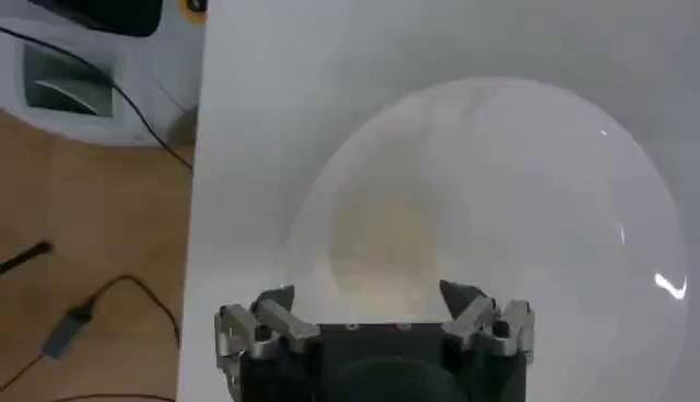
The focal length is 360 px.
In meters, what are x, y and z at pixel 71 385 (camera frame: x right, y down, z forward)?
(-0.784, 0.498, 0.983)

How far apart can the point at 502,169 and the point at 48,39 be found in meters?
0.891

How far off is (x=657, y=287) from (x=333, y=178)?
269 millimetres

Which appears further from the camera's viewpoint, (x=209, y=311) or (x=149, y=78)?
(x=149, y=78)

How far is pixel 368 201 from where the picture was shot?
0.261 m

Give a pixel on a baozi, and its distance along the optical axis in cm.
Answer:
[377,250], 26.7 cm

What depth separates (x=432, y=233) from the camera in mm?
271

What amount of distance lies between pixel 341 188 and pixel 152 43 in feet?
2.250

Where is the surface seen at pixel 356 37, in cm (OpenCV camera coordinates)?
(0.3, -12.5, 26.4)

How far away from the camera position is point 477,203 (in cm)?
27.2

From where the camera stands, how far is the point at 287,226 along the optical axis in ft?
0.874

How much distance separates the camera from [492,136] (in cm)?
26.2

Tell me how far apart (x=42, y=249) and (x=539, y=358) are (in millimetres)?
1197

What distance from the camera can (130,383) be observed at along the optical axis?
99.4 cm

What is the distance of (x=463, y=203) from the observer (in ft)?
0.888

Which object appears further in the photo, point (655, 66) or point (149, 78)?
point (149, 78)

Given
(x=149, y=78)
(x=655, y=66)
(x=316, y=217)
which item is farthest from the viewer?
(x=149, y=78)

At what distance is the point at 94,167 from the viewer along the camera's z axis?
96.4cm
